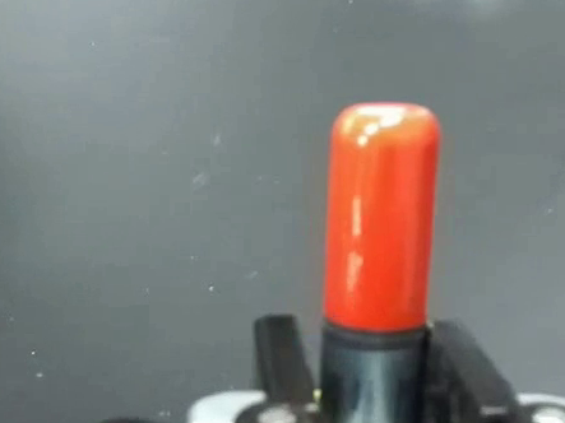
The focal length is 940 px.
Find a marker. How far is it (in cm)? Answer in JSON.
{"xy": [385, 134], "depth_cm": 14.6}
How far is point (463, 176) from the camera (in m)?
0.364
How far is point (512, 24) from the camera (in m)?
0.425
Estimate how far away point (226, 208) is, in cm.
39.1
